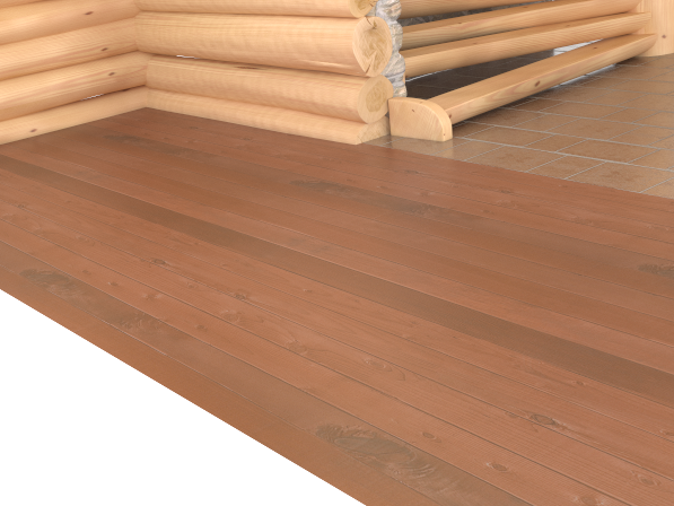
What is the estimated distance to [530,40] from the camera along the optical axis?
842cm

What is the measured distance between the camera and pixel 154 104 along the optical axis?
9.55 m

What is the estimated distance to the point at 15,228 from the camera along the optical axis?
6.37 meters

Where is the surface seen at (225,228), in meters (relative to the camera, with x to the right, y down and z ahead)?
(-0.66, -0.14, 5.91)

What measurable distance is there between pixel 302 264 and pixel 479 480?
2.21m

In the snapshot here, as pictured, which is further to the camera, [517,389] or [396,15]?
[396,15]

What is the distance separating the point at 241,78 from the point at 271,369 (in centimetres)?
476

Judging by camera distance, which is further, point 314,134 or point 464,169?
point 314,134

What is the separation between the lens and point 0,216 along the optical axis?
668cm

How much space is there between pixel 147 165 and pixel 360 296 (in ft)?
10.8

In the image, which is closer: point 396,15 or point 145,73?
point 396,15

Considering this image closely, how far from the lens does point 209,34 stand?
28.0 ft

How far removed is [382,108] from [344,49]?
56cm

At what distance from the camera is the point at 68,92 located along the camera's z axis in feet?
29.9

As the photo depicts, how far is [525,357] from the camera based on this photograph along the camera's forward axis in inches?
157

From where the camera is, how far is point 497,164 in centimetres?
657

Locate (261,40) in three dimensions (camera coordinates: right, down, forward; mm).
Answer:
(-597, -1662, 7954)

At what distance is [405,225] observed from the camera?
18.5 ft

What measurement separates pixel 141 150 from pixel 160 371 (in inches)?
161

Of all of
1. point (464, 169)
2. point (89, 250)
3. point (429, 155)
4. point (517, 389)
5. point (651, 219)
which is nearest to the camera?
point (517, 389)

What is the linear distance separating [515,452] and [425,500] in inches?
15.8

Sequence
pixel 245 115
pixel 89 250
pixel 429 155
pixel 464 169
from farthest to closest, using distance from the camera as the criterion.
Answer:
pixel 245 115, pixel 429 155, pixel 464 169, pixel 89 250

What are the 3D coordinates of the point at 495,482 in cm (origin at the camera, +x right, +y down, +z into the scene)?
(51, 74, 320)
